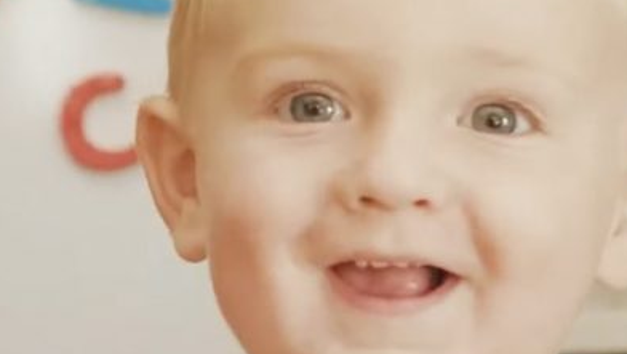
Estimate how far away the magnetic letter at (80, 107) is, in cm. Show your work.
Edge pixels: (99, 74), (98, 171)
Real size ≈ 4.5 cm
Size in pixels = √((99 − 98)² + (171 − 74)²) = 97 px
Focal length ≈ 2570 px
Depth = focal length × real size / size in pixels = 2570 × 4.5 / 97 = 119.2 cm
